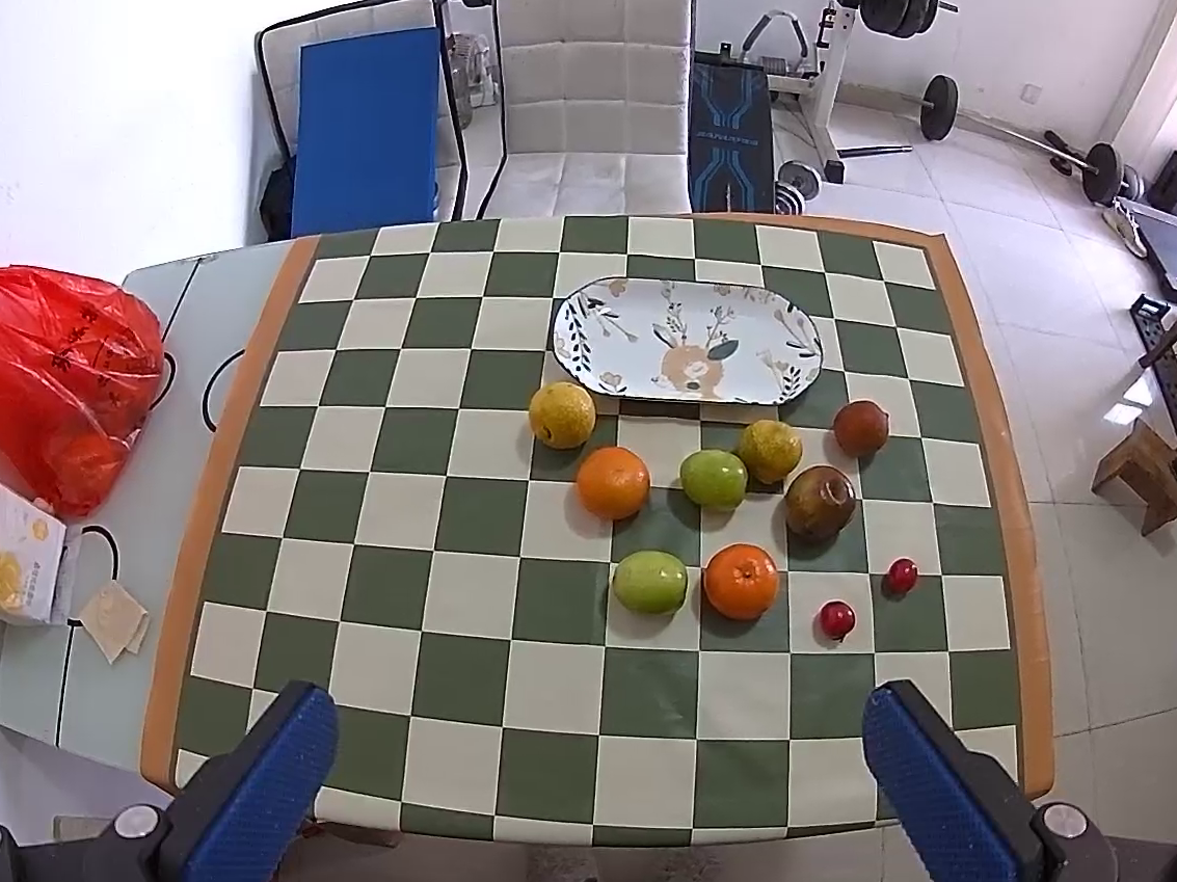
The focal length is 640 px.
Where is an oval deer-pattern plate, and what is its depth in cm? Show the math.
Position in the image: (631, 337)
Edge pixels: (552, 333), (821, 350)
Span in the image = √((821 − 552)² + (350 − 333)²) = 270 px
Physical span ≈ 28.1 cm
Depth = focal length × physical span / span in the image = 640 × 28.1 / 270 = 66.6 cm
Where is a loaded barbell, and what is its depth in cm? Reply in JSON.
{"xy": [1098, 163], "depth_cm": 184.2}
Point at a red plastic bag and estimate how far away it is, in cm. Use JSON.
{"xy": [59, 361], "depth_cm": 49.9}
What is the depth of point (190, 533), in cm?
57.4
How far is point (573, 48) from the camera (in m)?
1.056
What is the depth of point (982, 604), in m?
0.536
